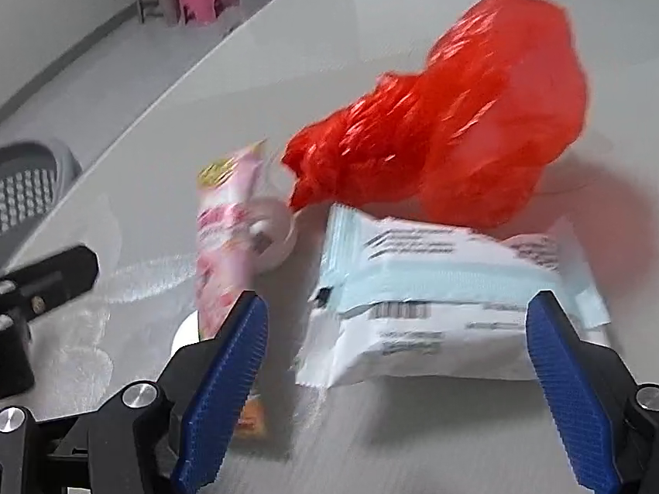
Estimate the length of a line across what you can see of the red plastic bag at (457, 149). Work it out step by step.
Actual size ≈ 7.9 cm
Edges: (403, 75), (508, 220)
Size in pixels = √((508 - 403)² + (220 - 75)²) = 179 px
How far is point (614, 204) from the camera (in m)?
0.224
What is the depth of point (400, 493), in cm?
14.2
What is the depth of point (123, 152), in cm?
29.3
